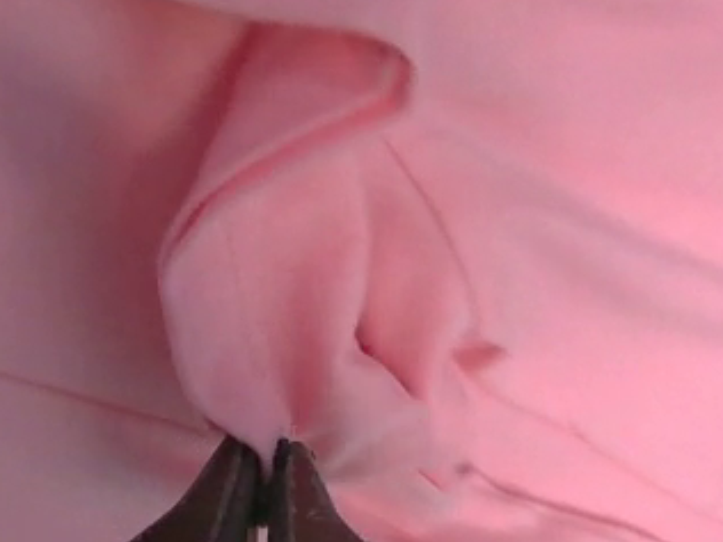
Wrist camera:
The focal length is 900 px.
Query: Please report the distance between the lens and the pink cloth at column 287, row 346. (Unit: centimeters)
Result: 15.8 cm.
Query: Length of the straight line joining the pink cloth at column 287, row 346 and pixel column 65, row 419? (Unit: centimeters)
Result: 4.2 cm.
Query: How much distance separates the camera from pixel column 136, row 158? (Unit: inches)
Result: 5.7 in.
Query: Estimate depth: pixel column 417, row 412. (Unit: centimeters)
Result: 18.2 cm.
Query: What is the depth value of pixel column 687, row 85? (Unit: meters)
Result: 0.197 m.
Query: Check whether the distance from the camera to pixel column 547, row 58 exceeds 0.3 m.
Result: No.
